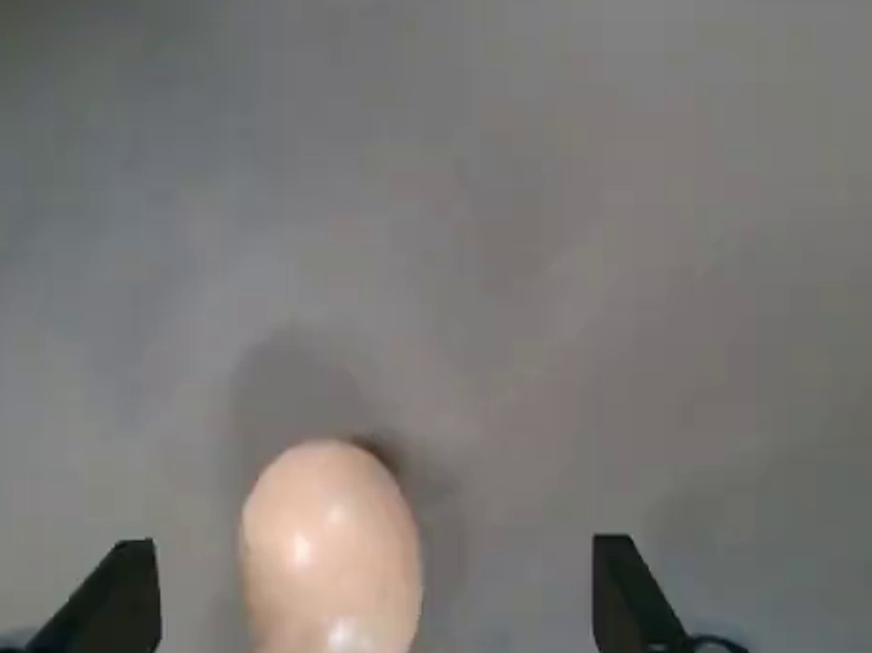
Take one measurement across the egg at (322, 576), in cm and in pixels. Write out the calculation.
Actual size ≈ 3.8 cm
Opposite edges: (244, 582), (421, 569)
Size in pixels = √((421 − 244)² + (582 − 569)²) = 177 px
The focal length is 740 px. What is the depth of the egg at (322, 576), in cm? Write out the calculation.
Depth = focal length × actual size ÷ size in pixels = 740 × 3.8 ÷ 177 = 15.9 cm
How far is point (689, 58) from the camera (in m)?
0.195
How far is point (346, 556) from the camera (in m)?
0.155
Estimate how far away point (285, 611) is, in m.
0.153
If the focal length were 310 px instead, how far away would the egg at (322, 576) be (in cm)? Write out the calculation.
Depth = focal length × actual size ÷ size in pixels = 310 × 3.8 ÷ 177 = 6.7 cm
